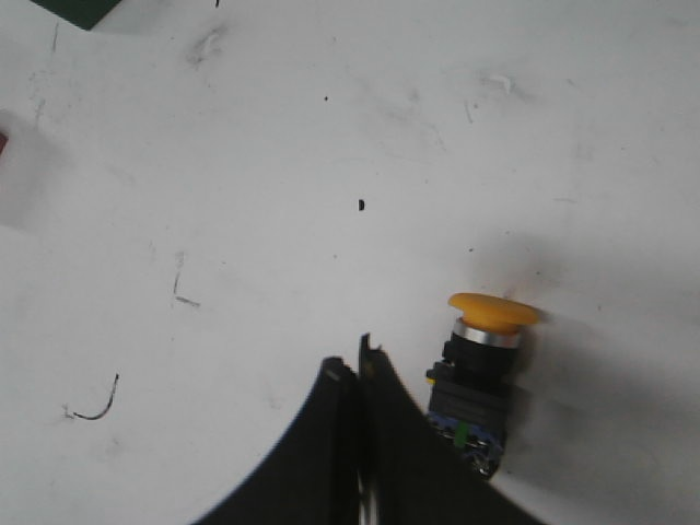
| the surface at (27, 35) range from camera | 36.7 cm |
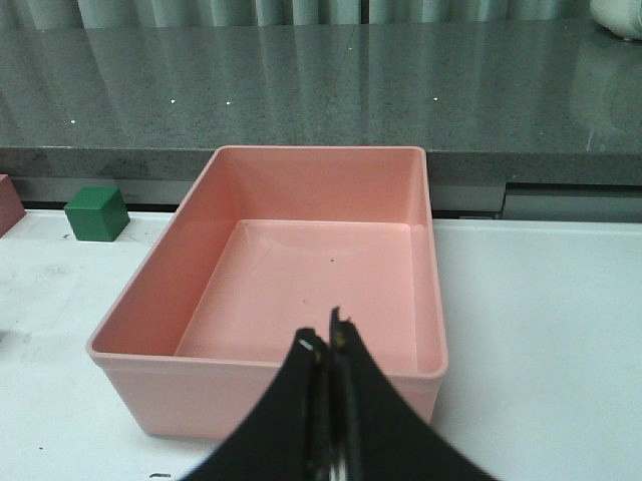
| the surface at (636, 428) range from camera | 37.3 cm |
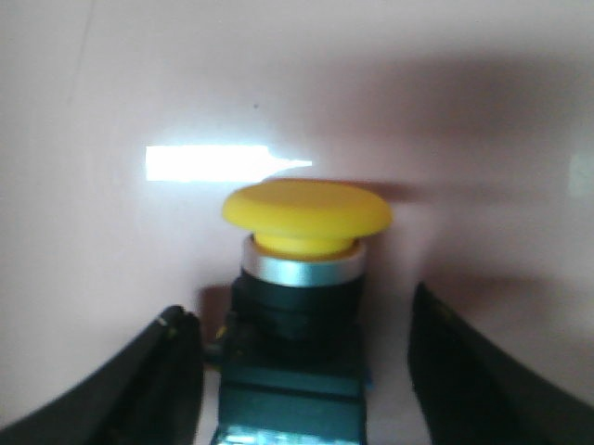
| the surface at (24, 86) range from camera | 13.4 cm |
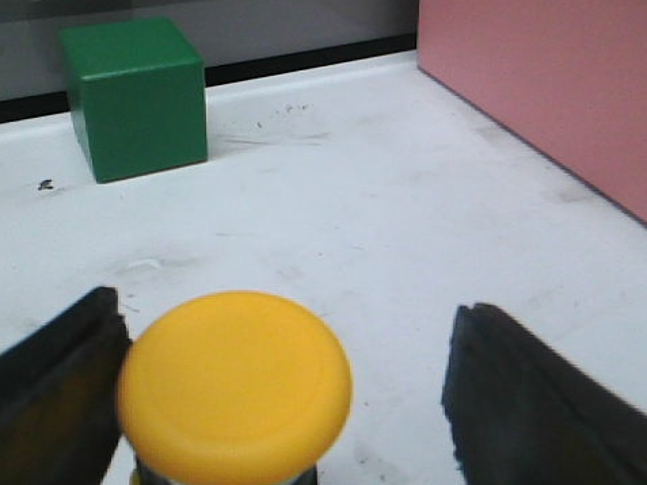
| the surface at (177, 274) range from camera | 23.4 cm |
